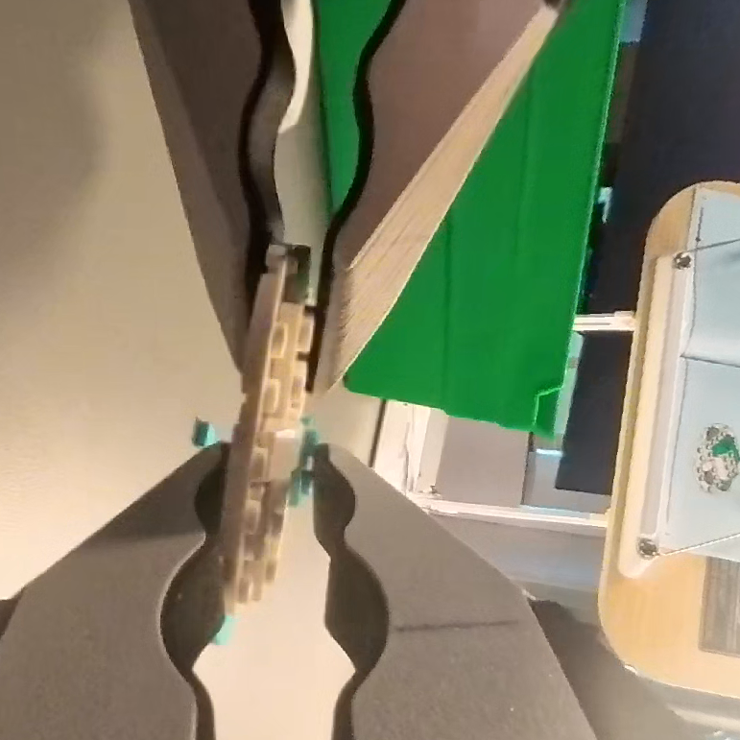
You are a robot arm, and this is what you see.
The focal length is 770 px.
Range to the spot at pixel (x=393, y=30), in cm?
Answer:
12.1 cm.
Say the depth of the spot at pixel (x=533, y=330). (Unit: cm)
Answer:
33.9 cm.
Camera-to-spot at pixel (x=252, y=29) range, in cm?
Answer:
12.4 cm.
In terms of distance to the camera, which is greater: the spot at pixel (x=140, y=83) or the spot at pixel (x=344, y=478)?
Answer:
The spot at pixel (x=140, y=83).
camera to the spot at pixel (x=614, y=590) distance pls
(Unit: cm)
Answer:
48.8 cm.
